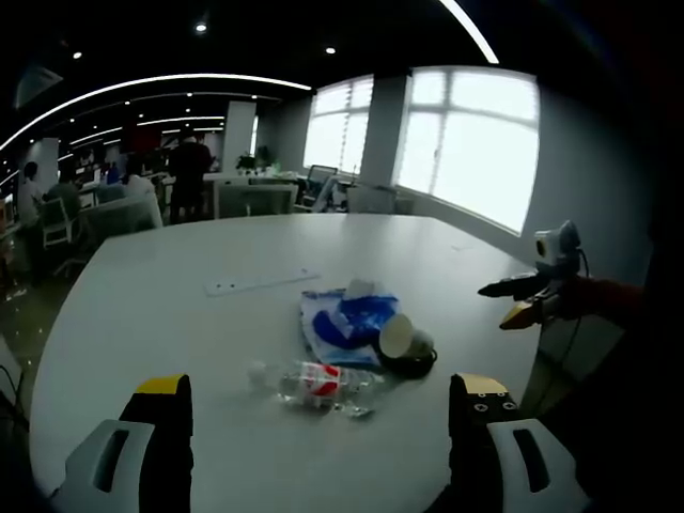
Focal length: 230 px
Query: Quick one: depth of the spot at pixel column 435, row 124 in feet? Leave out the unit.
Result: 7
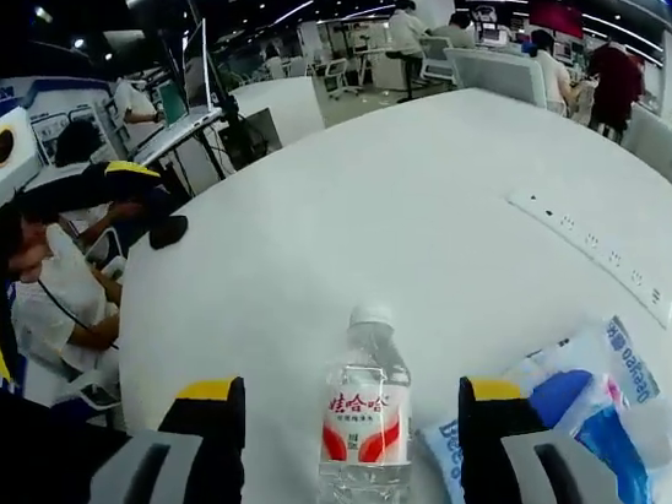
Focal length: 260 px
Query: Quick one: depth of the spot at pixel column 462, row 198 in feet? Leave out the unit.
Result: 1
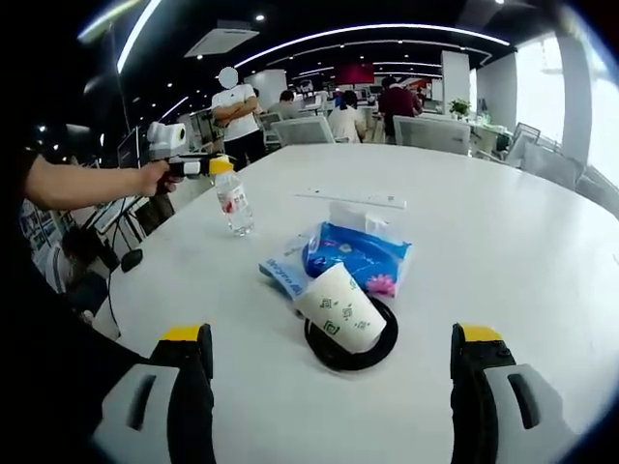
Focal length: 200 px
Query: Quick one: depth of the spot at pixel column 238, row 304 in feet? Leave out the unit.
Result: 1
